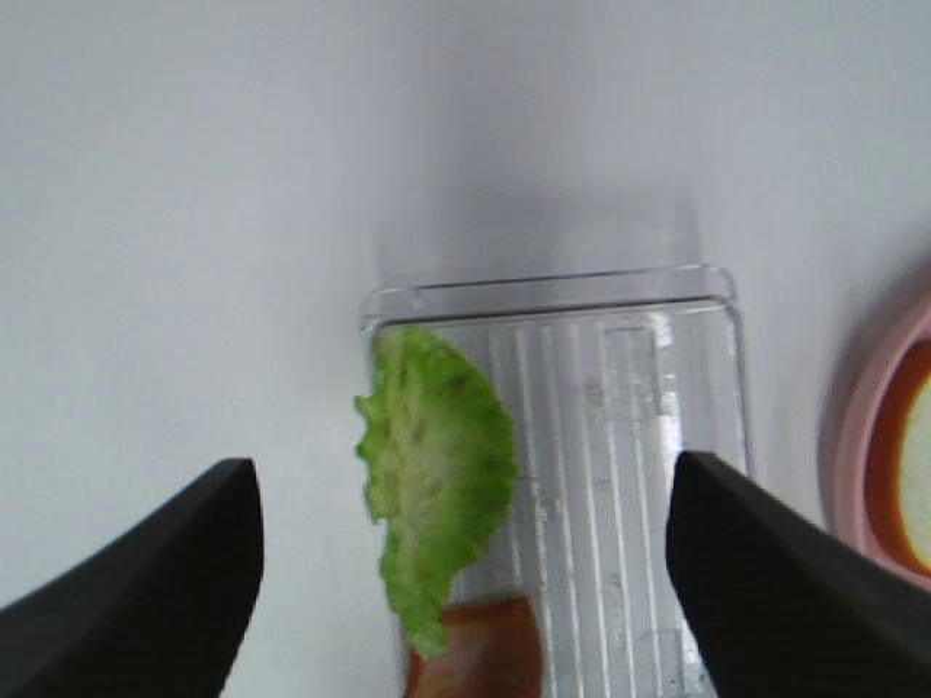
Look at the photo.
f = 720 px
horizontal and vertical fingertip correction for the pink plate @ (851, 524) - right 6.3 inches, then down 4.3 inches
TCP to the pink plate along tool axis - 5.5 inches
